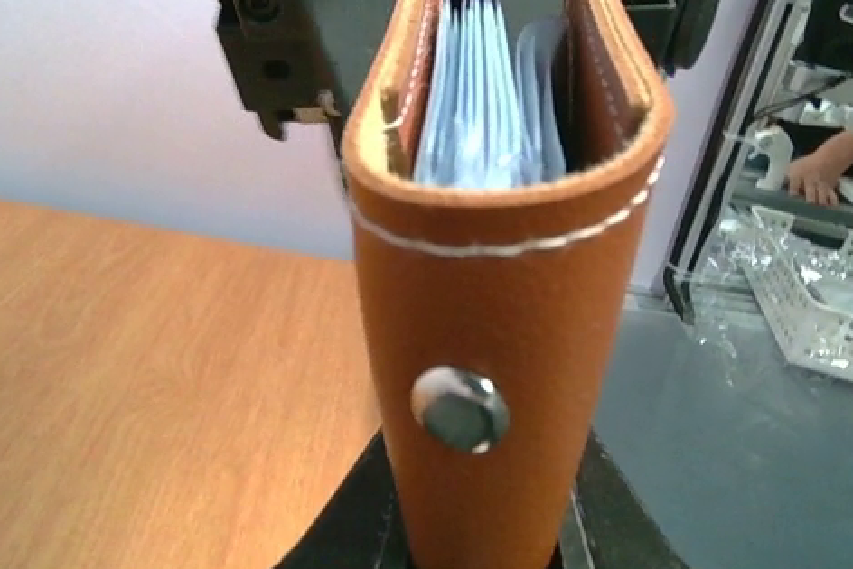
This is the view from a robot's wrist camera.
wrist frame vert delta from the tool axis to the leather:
48 mm up
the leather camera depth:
43 mm
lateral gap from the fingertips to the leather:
1 mm right
